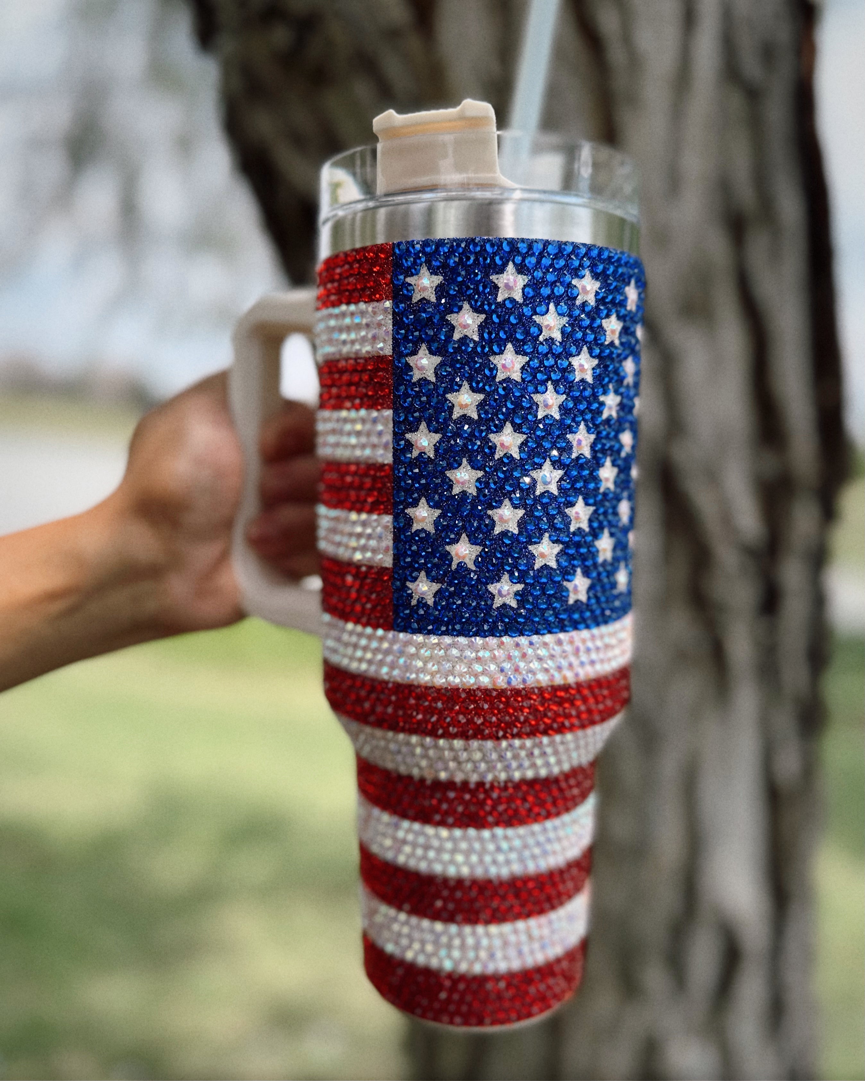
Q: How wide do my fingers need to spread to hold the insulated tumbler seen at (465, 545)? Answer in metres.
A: 0.117 metres
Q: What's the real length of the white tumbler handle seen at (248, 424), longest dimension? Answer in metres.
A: 0.123 metres
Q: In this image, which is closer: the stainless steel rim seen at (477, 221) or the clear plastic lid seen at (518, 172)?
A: the stainless steel rim
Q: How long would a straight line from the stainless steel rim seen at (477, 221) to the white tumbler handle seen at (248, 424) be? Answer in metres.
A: 0.147 metres
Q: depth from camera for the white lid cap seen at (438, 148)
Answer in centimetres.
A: 33.2 centimetres
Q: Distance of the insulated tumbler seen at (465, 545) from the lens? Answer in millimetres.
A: 333 millimetres
